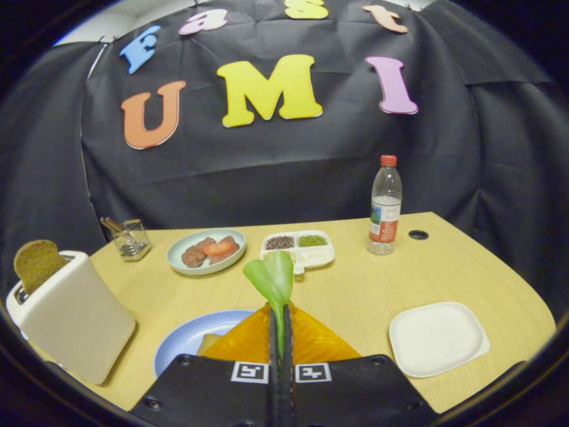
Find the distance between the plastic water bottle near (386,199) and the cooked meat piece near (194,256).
45.1 centimeters
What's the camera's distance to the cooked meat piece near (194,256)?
46.0 centimeters
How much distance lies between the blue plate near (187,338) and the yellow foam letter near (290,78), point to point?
85.7 centimeters
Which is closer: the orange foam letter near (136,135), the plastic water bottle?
The plastic water bottle
